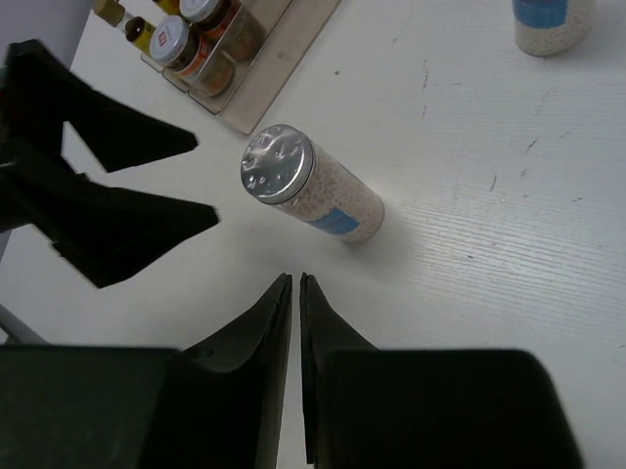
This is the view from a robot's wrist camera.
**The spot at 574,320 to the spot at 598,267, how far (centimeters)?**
About 4.4cm

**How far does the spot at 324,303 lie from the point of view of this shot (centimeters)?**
About 11.3cm

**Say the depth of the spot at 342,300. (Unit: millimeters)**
About 386mm

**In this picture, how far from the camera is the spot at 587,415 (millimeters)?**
About 269mm

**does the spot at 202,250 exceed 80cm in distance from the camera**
No

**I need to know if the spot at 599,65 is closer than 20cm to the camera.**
No

